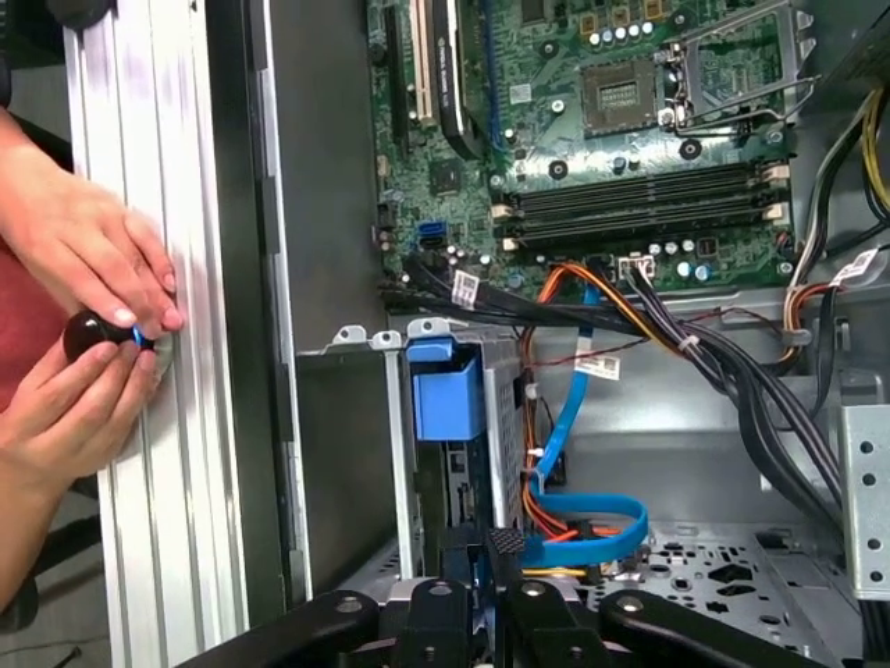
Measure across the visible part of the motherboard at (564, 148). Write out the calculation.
Physical span: about 25.3 cm
Endpoints: (376, 148), (793, 148)
Span in the image = 793 - 376 = 417 px
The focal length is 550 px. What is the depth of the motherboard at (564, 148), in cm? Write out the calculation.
Depth = focal length * physical span / span in the image = 550 * 25.3 / 417 = 33.4 cm
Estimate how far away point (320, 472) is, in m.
0.273
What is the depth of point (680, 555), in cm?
31.1
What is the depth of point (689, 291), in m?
0.320
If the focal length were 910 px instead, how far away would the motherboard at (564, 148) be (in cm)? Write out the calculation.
Depth = focal length * physical span / span in the image = 910 * 25.3 / 417 = 55.2 cm
